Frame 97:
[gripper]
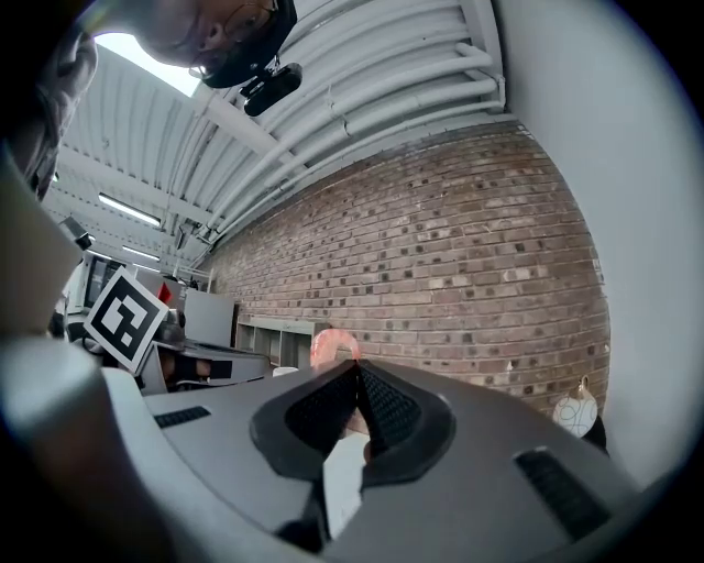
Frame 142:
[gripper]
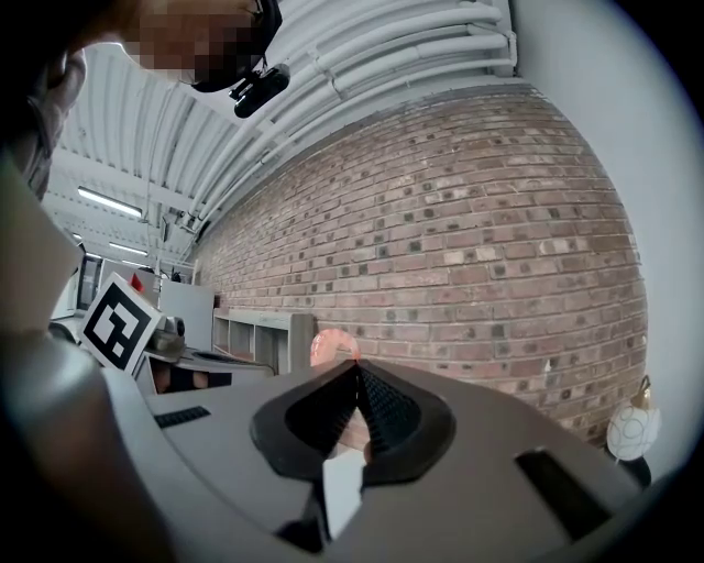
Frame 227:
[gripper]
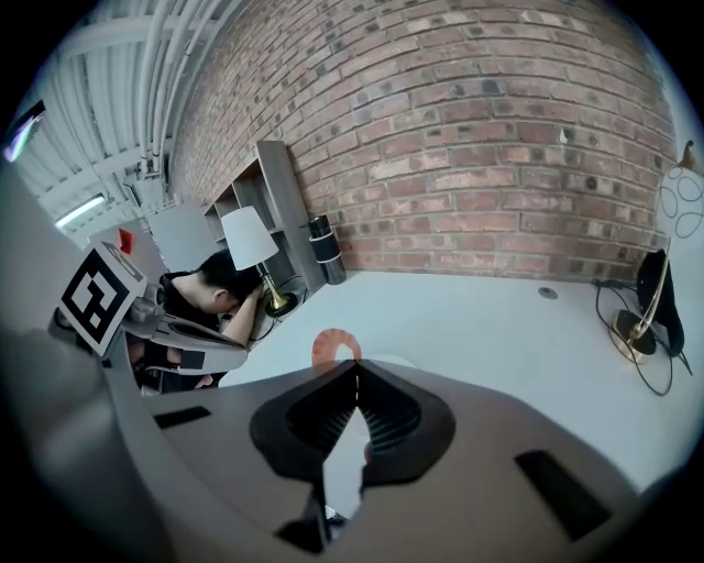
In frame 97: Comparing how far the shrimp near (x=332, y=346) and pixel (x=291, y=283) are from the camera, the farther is pixel (x=291, y=283).
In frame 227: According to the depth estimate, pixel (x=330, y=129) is 419 mm from the camera.
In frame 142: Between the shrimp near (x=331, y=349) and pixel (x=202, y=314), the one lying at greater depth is pixel (x=202, y=314).
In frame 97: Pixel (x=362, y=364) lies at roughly 98 mm from the camera.
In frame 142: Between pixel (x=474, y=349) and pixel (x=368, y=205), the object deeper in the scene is pixel (x=368, y=205).
